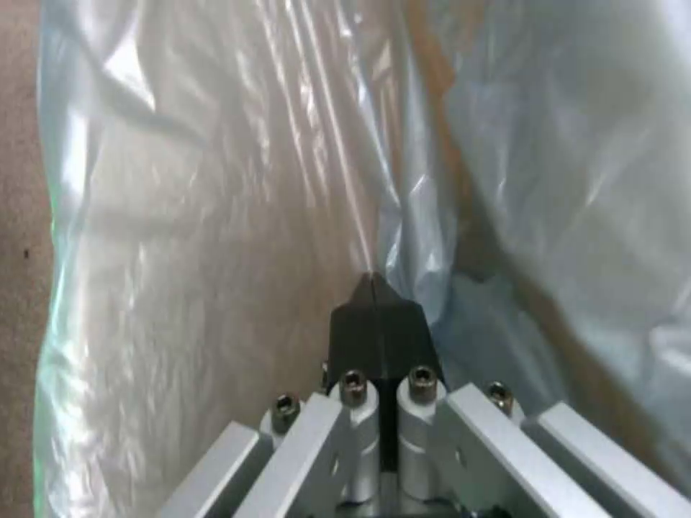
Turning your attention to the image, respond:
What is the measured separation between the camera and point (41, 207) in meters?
0.346
